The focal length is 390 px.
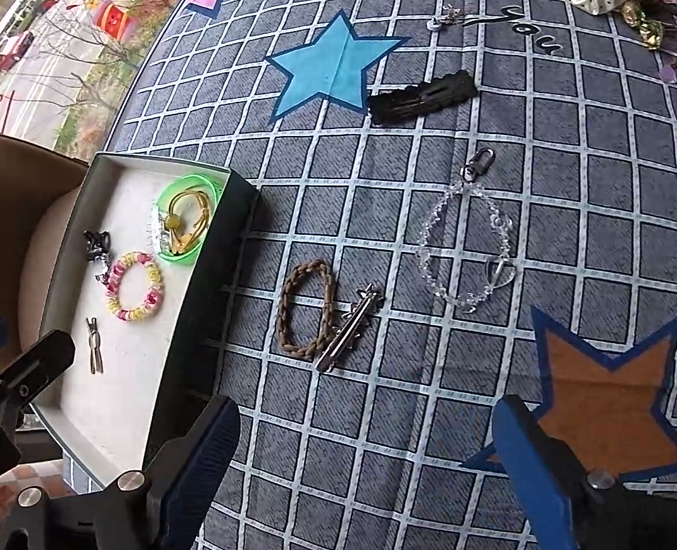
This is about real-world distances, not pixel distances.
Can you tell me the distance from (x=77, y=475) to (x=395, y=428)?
0.37 metres

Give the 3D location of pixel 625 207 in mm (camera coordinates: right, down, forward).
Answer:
(186, -48, 202)

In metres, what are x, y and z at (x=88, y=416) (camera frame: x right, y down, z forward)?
(-0.262, 0.140, 0.325)

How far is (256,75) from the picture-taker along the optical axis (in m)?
0.33

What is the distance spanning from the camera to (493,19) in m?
0.26

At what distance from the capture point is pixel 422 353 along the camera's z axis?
0.755 ft

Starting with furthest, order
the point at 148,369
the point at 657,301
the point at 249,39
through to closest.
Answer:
the point at 249,39 → the point at 148,369 → the point at 657,301

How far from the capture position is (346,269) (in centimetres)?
26.0

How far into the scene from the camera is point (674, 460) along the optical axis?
0.16 meters

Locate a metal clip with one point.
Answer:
[351, 327]

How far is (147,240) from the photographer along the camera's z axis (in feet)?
1.08

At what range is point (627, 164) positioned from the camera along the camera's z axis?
0.20 m

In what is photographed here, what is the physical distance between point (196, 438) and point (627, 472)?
0.793 ft

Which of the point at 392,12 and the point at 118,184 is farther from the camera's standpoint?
the point at 118,184

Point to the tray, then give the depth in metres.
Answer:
(215, 273), 0.285 metres

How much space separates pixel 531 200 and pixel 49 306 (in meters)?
0.46

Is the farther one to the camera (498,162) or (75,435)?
(75,435)

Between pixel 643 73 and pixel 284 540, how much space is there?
0.46 meters

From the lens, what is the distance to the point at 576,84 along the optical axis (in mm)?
227
